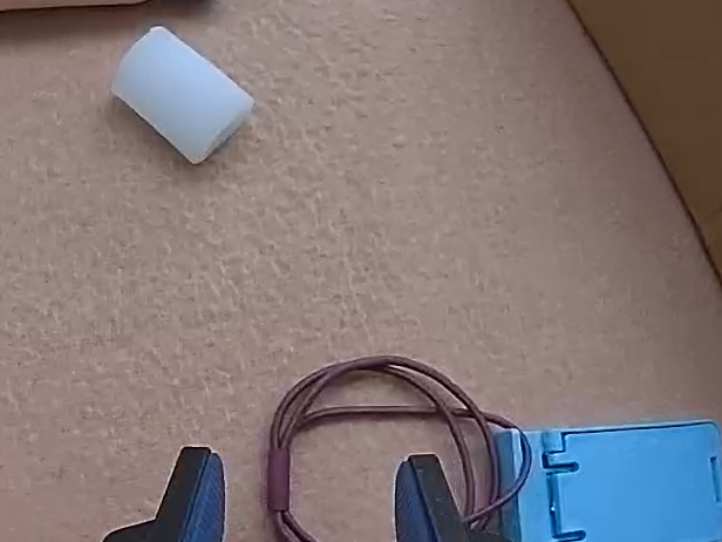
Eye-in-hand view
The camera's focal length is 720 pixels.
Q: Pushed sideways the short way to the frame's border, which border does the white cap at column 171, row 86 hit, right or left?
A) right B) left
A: B)
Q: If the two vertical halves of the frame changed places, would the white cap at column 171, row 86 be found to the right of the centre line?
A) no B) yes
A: B)
